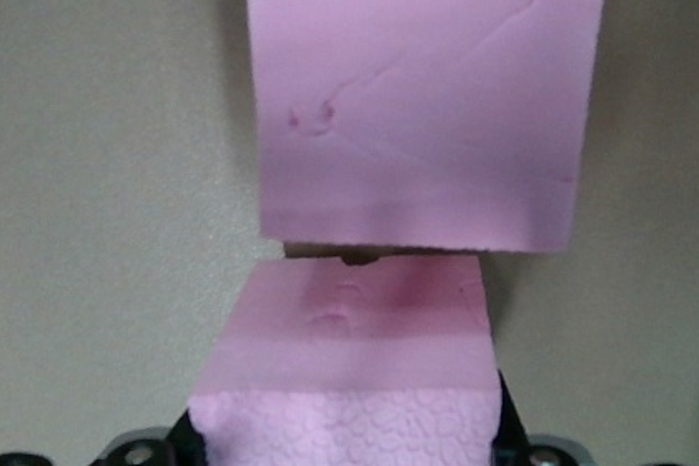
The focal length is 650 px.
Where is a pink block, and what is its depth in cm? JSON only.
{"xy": [345, 406], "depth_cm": 11.7}
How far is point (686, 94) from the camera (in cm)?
17.3
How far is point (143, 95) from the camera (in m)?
0.17
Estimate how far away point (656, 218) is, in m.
0.19
